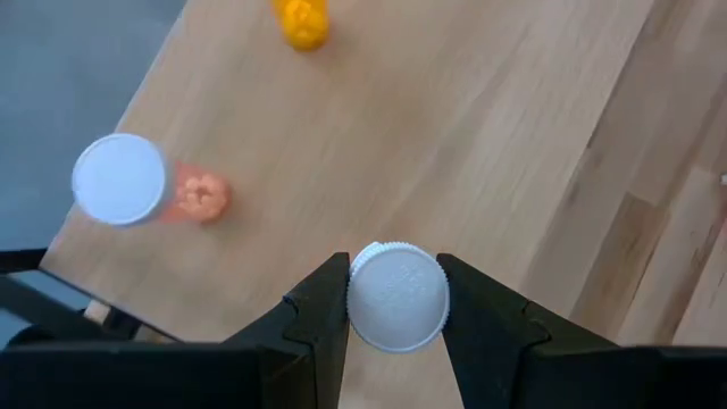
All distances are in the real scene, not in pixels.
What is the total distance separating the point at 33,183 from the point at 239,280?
1.411m

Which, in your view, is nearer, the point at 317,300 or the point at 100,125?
the point at 317,300

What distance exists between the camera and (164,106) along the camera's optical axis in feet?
0.532

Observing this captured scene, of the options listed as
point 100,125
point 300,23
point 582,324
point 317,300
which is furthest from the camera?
point 100,125

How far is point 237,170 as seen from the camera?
16.0 cm

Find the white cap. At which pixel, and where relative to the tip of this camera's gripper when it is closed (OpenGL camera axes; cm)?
(354,298), offset (-1.3, -0.2, 2.5)

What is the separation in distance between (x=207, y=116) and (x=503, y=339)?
149mm

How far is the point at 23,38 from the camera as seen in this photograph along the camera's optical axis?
3.844 ft

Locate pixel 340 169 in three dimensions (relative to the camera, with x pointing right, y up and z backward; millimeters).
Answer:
(-11, 17, -161)

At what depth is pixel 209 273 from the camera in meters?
0.159

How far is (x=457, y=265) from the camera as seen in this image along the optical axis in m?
0.096

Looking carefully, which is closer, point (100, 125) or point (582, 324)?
point (582, 324)

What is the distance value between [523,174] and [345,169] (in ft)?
0.257

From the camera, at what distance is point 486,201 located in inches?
6.37

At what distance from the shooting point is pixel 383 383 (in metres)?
0.157

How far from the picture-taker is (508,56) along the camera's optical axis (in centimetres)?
16.5

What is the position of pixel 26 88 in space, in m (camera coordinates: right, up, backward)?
(-1.084, 0.382, -1.165)
